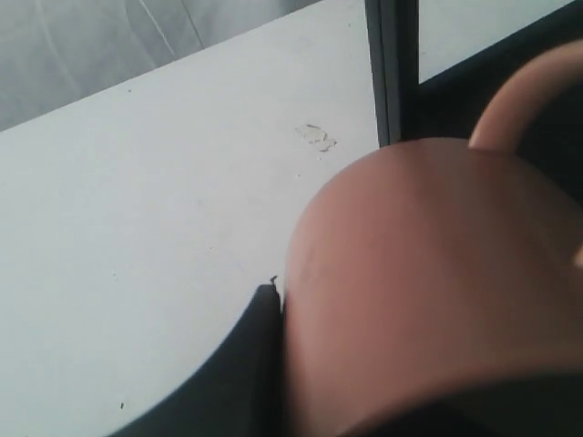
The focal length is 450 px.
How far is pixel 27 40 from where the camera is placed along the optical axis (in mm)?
637

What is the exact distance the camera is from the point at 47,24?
63.0cm

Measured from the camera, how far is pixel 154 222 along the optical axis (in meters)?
0.456

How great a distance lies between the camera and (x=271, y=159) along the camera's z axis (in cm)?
47.7

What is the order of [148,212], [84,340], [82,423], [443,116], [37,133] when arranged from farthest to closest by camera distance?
[37,133] → [148,212] → [84,340] → [82,423] → [443,116]

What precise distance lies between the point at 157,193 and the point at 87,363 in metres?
0.179

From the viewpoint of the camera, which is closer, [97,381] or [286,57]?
[97,381]

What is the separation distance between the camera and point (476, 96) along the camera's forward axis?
0.763 ft

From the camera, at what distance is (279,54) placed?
1.915 ft

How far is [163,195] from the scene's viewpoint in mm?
477

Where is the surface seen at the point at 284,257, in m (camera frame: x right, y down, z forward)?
(-0.005, 0.053, 0.399)

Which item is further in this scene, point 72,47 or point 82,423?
point 72,47

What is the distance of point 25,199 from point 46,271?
0.116 metres

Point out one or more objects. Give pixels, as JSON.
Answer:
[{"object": "mug", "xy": [429, 272]}]

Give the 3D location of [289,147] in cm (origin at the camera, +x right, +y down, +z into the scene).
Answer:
(-0.1, -5.5, 48.2)

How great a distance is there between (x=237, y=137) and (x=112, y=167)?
0.149 meters

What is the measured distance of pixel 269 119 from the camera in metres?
0.516

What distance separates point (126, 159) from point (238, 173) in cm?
14.5
